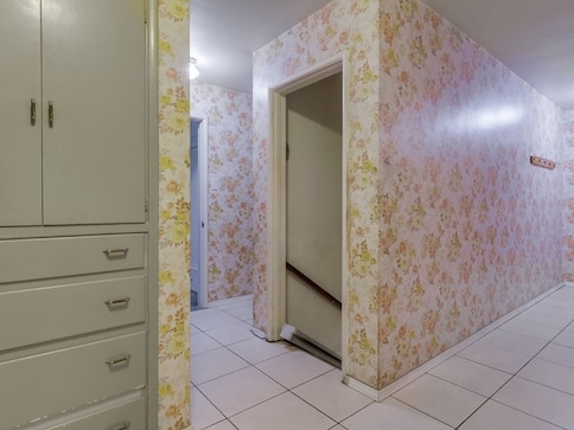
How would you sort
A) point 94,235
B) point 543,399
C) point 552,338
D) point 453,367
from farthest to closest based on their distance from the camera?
point 552,338
point 453,367
point 543,399
point 94,235

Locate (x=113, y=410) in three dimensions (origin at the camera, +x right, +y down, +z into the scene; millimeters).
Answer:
(-708, 803, 1383)

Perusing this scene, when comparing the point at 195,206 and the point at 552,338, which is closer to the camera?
the point at 552,338

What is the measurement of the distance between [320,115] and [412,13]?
1132mm

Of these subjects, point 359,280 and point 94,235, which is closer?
point 94,235

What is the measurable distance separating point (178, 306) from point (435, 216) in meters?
1.75

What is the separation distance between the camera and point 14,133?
1201 mm

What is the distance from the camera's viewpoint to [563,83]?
11.5ft

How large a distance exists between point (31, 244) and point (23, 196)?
0.17 meters

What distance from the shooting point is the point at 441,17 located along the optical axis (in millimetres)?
2314

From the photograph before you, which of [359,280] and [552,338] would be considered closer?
[359,280]

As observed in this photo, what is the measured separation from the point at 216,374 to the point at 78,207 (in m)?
1.45

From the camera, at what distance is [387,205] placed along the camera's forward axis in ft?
6.35

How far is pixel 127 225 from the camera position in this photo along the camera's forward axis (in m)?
1.42

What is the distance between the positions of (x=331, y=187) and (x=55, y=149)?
6.89 feet

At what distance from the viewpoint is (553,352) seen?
244 cm

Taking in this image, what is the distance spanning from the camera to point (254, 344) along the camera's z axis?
2.70 m

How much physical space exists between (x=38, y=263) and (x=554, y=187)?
5.29 metres

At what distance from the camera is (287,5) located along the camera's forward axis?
7.25 feet

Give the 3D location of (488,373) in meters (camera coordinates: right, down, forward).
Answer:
(1.35, 1.07, 2.16)

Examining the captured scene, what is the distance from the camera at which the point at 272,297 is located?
8.91 feet

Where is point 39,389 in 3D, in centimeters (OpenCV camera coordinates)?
(-90, 64, 124)

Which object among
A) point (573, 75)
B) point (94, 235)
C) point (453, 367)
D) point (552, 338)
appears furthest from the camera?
point (573, 75)
